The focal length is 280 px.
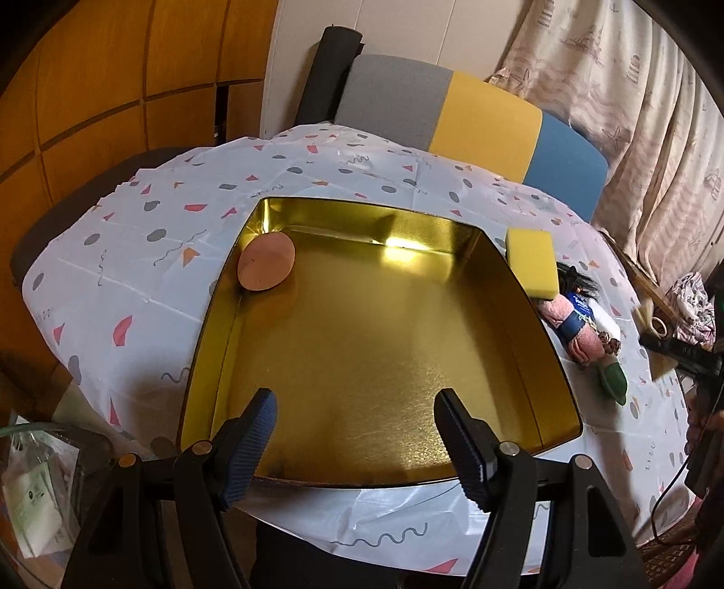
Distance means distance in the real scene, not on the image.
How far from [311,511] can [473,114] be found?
1.14m

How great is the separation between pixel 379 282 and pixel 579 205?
110.2 centimetres

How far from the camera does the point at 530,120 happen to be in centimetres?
68.9

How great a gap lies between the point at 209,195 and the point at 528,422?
0.51m

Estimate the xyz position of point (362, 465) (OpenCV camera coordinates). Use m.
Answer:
(0.005, 0.101, 0.171)

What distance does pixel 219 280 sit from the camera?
187mm

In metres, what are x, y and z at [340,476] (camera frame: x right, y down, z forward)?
(-0.010, 0.106, 0.163)

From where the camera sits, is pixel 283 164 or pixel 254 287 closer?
pixel 254 287

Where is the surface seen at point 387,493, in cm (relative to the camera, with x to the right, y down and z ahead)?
(2.2, 12.0, 16.2)

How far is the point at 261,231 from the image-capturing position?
0.30 metres

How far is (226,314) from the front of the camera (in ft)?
0.68

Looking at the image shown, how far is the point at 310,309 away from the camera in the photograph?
25.1 cm

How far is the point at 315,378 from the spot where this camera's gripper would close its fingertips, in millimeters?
84

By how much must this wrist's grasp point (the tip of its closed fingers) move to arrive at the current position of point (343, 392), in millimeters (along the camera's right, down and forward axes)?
(-9, 22, 74)

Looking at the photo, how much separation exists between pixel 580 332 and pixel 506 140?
86.5cm

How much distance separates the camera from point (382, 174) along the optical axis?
0.53 m

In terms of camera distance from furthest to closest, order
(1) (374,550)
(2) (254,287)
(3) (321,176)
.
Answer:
(3) (321,176) → (2) (254,287) → (1) (374,550)

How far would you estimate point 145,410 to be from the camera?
0.16 meters

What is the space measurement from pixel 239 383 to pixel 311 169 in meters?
0.44

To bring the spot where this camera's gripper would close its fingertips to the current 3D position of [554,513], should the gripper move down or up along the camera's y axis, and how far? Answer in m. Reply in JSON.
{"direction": "down", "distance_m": 0.028}

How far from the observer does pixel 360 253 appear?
12.57 inches

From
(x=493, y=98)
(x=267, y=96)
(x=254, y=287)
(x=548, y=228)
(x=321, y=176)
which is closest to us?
(x=254, y=287)

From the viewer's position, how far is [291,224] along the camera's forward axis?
31.7cm

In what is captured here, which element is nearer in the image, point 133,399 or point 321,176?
point 133,399

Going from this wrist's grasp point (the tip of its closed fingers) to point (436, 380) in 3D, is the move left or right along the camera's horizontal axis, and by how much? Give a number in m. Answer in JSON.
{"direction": "right", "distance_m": 0.069}

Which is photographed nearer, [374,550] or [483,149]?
[374,550]

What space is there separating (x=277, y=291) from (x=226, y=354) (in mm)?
81
